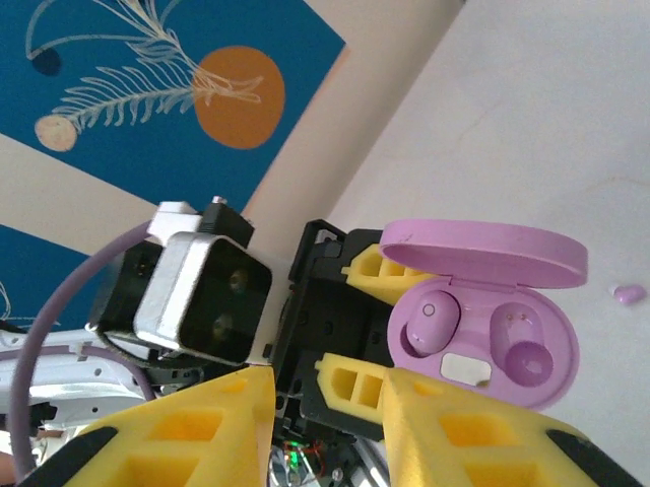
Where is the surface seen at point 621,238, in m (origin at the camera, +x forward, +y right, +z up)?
(0.390, 0.294, 0.005)

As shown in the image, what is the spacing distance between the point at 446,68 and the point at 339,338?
63.9cm

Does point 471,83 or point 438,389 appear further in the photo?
point 471,83

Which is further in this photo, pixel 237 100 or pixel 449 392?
pixel 237 100

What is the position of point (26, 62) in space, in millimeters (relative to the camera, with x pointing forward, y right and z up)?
(519, -389, 238)

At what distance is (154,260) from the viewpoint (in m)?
0.222

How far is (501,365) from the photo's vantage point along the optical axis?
0.121 metres

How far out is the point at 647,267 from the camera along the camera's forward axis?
365 millimetres

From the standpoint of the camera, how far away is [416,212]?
0.602 meters

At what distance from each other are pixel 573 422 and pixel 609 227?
194mm

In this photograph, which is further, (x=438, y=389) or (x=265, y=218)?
(x=265, y=218)

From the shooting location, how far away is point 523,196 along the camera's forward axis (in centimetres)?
48.4

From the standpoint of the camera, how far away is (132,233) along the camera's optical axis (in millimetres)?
181

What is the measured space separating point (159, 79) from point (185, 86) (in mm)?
37

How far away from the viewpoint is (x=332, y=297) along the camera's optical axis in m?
0.188

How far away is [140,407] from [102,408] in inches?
16.15

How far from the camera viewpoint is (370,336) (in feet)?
0.636

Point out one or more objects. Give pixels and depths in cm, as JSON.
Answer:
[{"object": "loose pink bud", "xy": [627, 295], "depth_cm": 36.4}]
